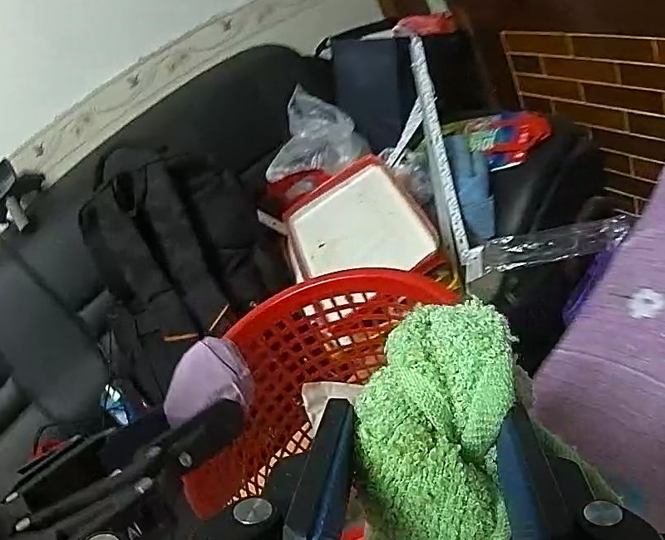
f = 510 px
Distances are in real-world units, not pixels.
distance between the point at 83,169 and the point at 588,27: 1112 mm
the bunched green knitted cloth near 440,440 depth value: 110 mm
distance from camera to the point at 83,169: 1078 mm
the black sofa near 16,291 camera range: 931 mm
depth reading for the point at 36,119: 1086 mm
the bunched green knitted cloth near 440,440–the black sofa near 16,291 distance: 1079 mm
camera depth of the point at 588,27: 793 mm
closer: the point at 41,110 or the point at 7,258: The point at 7,258
